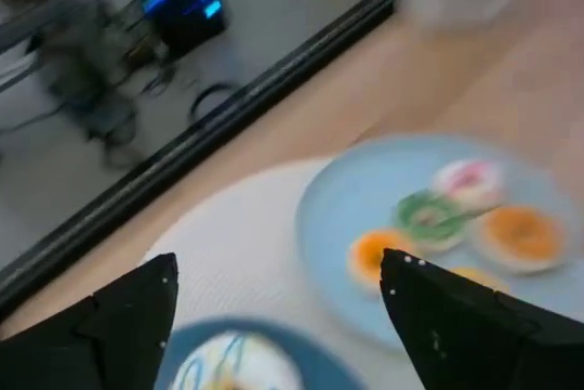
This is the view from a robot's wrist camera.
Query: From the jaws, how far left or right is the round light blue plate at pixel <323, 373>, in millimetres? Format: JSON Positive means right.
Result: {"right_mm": 39}
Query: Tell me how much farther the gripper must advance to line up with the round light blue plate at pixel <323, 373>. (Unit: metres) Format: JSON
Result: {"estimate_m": 0.071}
